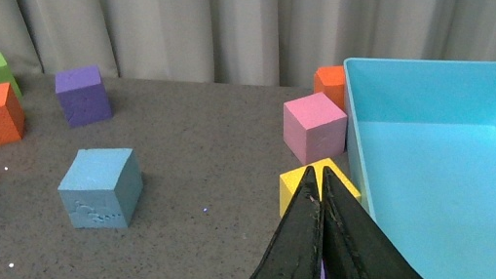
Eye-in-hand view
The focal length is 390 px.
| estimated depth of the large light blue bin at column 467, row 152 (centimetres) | 51 |
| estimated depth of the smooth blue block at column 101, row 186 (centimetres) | 38 |
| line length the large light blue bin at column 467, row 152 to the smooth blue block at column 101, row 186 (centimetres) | 44 |
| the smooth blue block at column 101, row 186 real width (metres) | 0.09 |
